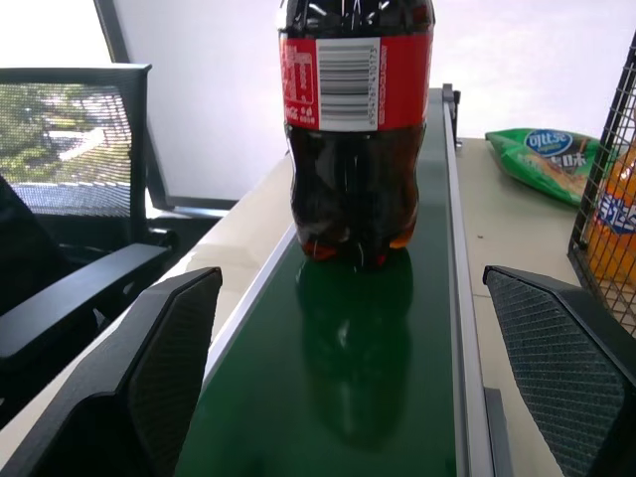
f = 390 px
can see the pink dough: no
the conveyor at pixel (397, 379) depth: 127 millimetres
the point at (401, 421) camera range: 114 millimetres
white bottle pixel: not in frame
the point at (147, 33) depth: 853 millimetres
